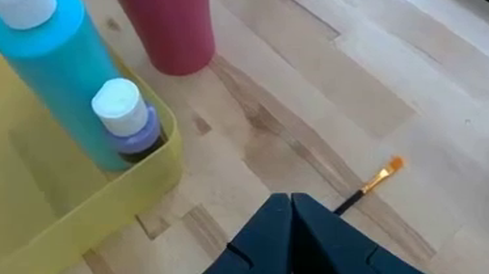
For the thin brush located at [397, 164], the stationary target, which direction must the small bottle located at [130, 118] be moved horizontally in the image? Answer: Right.
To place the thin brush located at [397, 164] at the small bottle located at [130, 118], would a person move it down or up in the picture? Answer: Up.
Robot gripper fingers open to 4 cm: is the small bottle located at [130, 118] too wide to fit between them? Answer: No.
